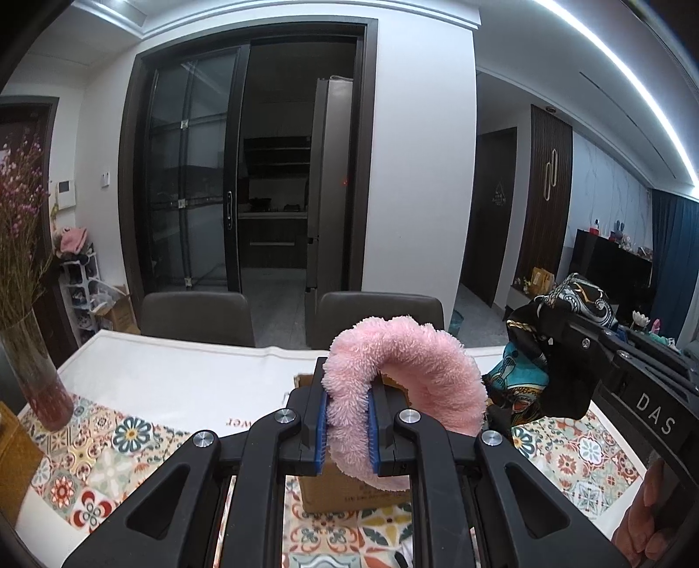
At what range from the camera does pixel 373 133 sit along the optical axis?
1176 millimetres

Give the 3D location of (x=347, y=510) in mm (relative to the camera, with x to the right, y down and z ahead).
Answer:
(2, 293, 283)

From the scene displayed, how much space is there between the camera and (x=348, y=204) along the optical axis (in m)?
1.426

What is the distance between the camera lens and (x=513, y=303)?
2.321 meters

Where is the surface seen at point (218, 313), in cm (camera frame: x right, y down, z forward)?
(-35.2, 4.5, 67.9)

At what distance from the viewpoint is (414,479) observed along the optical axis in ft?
0.208

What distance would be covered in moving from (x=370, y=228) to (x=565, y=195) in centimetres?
239.5

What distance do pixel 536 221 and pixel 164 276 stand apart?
3247 mm

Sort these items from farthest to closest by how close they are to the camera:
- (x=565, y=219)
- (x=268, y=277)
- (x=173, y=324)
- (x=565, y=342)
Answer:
(x=268, y=277)
(x=565, y=219)
(x=173, y=324)
(x=565, y=342)

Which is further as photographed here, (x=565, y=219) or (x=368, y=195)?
(x=565, y=219)

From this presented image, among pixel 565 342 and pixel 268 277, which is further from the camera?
pixel 268 277

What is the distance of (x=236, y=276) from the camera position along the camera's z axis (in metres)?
1.523

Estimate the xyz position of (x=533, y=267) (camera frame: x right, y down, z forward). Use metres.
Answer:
(1.947, -0.307, 2.292)

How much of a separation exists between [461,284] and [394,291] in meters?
2.422

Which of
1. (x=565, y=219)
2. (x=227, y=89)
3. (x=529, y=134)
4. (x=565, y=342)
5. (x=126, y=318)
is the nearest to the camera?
(x=565, y=342)

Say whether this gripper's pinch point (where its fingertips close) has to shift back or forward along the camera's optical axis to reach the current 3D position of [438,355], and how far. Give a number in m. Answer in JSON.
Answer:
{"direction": "back", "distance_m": 0.030}

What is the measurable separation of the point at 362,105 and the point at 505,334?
7.417ft

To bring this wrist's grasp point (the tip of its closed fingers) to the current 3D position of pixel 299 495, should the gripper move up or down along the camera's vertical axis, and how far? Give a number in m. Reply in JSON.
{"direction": "down", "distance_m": 0.253}

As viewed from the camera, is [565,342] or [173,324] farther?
[173,324]

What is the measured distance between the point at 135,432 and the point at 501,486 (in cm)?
56.6

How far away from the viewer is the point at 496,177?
8.515 feet

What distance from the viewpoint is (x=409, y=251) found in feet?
4.698

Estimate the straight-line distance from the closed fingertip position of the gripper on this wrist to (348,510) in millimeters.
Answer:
300

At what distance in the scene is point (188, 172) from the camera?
126.8 centimetres

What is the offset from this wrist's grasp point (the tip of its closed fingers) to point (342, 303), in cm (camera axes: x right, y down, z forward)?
(-1.0, -1.6, 60.5)

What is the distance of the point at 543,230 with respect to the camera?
2.141m

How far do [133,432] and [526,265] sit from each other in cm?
303.1
